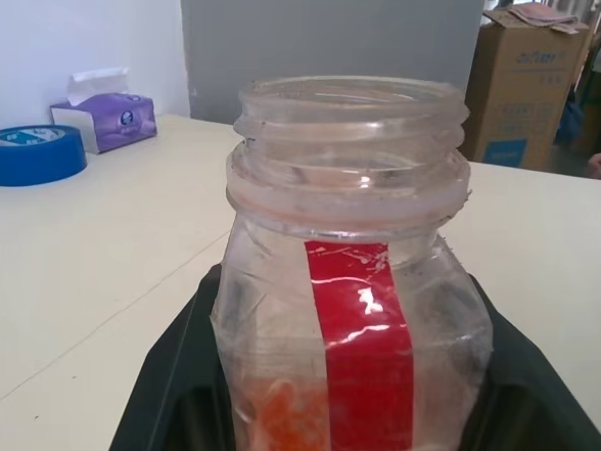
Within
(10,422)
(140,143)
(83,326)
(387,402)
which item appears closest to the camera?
(387,402)

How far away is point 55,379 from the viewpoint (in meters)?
0.23

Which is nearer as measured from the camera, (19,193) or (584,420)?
(584,420)

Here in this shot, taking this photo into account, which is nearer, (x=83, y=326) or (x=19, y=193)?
(x=83, y=326)

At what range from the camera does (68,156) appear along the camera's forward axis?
497 millimetres

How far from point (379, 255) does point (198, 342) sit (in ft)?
0.11

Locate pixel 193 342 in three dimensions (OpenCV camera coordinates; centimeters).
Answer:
(-1.7, 1.9, 6.5)

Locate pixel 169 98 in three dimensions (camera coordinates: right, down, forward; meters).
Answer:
(-0.263, -0.254, 0.802)

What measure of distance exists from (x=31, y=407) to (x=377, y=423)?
225 millimetres

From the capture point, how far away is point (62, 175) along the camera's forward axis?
493 mm

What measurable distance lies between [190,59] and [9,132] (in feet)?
1.30

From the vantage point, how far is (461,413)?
6.3 cm

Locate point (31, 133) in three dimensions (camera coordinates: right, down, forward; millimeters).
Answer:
(-359, -123, 527)

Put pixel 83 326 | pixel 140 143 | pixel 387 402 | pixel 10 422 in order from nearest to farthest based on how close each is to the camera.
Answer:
pixel 387 402
pixel 10 422
pixel 83 326
pixel 140 143

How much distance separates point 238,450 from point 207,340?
1.9 cm

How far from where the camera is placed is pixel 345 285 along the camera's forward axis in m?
0.07

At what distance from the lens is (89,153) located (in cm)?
57.9

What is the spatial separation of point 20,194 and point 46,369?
304 millimetres

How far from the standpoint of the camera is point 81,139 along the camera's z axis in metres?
0.53

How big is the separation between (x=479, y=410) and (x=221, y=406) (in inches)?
1.59

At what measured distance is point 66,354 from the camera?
242 mm

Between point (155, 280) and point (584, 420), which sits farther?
point (155, 280)

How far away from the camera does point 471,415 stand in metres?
0.06
